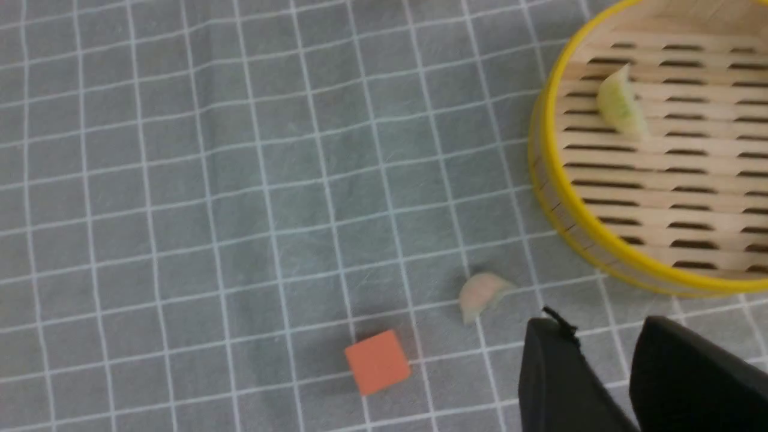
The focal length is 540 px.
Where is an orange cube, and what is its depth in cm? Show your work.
Position in the image: (380, 366)
Edge pixels: (352, 373), (403, 352)
Size in pixels = sqrt((403 - 352)**2 + (373 - 352)**2) = 55 px
True size ~ 3.8 cm
Distance = focal length * true size / size in pixels = 540 * 3.8 / 55 = 37.3 cm
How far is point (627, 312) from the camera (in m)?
0.40
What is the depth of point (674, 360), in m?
0.10
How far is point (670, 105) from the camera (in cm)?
40.1
